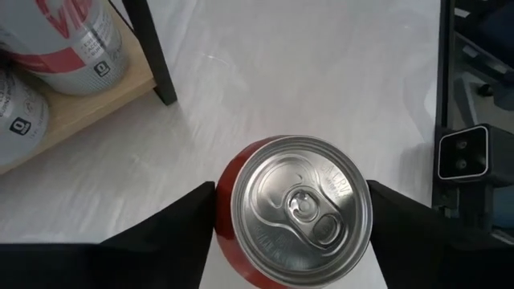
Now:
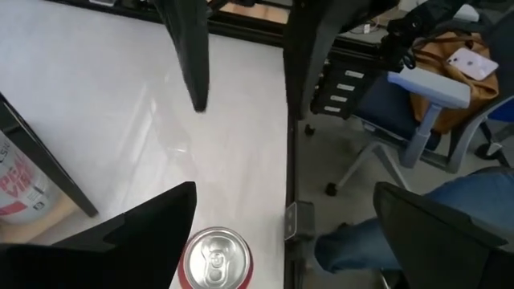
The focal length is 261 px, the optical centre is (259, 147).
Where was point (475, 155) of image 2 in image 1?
out of view
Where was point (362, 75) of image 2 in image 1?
out of view
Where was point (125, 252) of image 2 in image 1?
on the gripper
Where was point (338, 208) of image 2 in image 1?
hidden
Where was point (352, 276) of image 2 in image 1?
hidden
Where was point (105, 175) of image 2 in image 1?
[182, 47]
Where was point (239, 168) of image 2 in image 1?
[370, 65]
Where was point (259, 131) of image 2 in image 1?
[398, 15]
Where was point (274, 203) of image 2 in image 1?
[417, 124]
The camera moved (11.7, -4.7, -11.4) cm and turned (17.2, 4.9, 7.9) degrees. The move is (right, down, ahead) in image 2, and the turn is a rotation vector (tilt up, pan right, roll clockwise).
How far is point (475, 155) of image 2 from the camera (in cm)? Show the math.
In image 1: out of view, so can't triangulate
Estimated depth ≈ 174.6 cm
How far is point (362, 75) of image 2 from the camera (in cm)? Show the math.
In image 1: out of view, so can't triangulate
Estimated depth ≈ 64.4 cm
